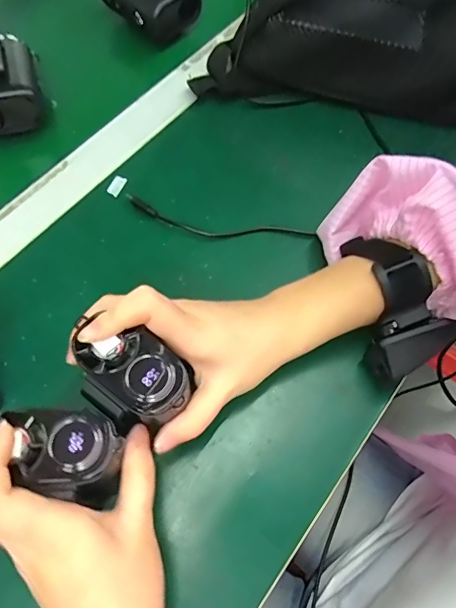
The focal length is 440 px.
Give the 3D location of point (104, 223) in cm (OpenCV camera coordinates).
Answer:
(-10.1, -6.5, 37.5)

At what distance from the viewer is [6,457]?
20.1 centimetres

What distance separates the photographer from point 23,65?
0.412m

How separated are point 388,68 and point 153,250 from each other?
0.886ft

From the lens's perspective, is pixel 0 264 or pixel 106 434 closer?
pixel 106 434

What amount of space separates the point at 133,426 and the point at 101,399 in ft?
0.078

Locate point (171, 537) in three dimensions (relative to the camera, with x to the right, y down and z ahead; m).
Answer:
(-0.036, 0.149, 0.269)

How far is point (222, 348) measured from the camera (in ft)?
0.846

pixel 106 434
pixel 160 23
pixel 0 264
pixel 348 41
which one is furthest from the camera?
pixel 160 23

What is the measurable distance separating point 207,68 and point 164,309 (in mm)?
301

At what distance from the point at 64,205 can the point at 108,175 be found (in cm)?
4.7

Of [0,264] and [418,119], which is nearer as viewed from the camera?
[0,264]

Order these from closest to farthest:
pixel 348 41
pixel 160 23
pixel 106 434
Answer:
pixel 106 434, pixel 348 41, pixel 160 23

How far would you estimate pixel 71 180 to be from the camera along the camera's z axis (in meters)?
0.392

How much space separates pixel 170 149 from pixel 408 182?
0.704 ft

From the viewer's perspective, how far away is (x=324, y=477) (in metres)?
0.300

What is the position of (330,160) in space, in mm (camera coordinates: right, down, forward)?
(97, -132, 427)

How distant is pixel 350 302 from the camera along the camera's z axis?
28.9 centimetres

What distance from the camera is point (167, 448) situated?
245 mm

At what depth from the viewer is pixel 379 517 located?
41.5 cm

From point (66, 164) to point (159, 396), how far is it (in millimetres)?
265

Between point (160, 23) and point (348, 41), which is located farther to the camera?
point (160, 23)

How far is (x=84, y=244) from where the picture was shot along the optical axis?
14.35 inches
